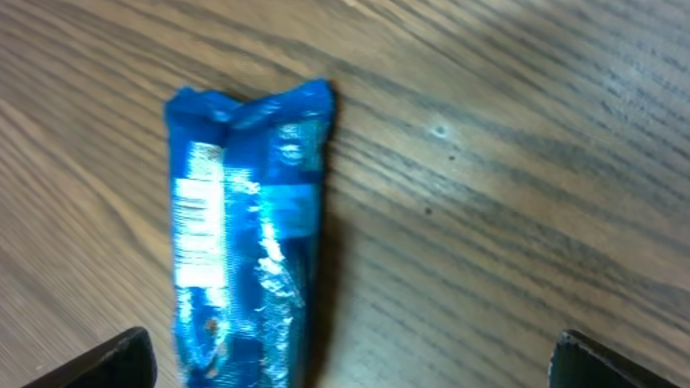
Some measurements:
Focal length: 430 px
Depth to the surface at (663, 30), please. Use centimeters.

about 11.9 centimeters

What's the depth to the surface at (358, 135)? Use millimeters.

about 154 millimeters

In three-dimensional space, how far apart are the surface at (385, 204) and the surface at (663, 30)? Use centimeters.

about 9.7 centimeters

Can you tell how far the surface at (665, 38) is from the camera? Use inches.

about 4.7 inches

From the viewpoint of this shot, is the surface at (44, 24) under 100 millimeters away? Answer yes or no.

no

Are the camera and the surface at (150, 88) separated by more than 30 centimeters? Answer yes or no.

no

